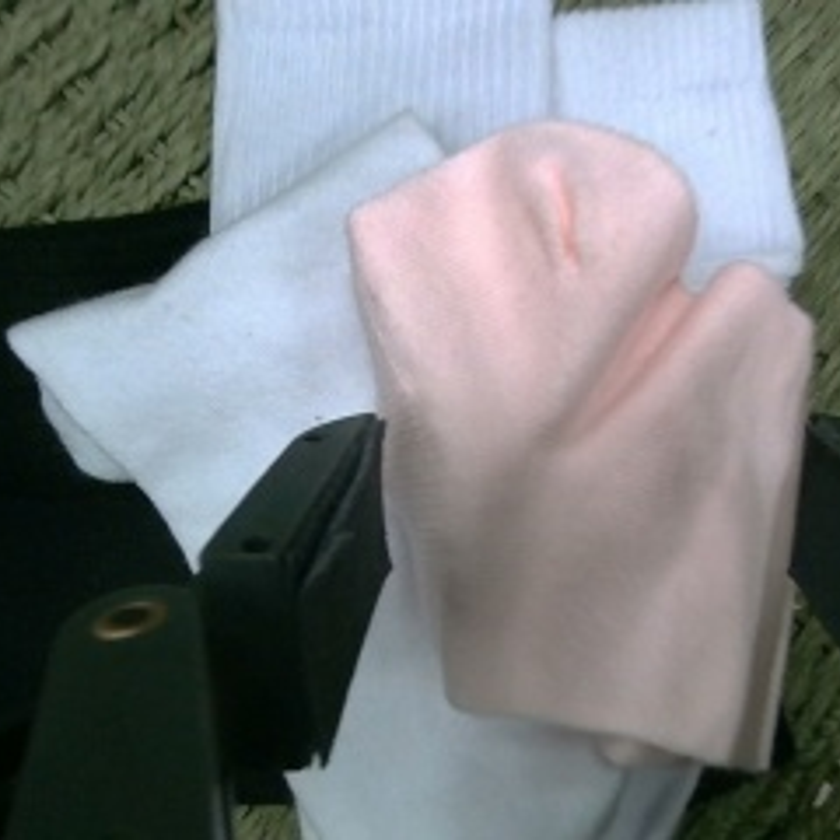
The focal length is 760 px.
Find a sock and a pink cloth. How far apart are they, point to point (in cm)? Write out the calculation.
Sock: at (330, 64), depth ≈ 15.4 cm
Pink cloth: at (593, 393), depth ≈ 11.7 cm
Offset in the image plane ≈ 8.5 cm
Depth offset = 15.4 − 11.7 = 3.7 cm
Straight-line distance = √(offset in the image plane² + depth offset²) = √(8.5² + 3.7²) = 9.3 cm
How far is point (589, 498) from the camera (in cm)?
11.5
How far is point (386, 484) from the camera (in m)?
0.103
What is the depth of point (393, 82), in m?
0.154
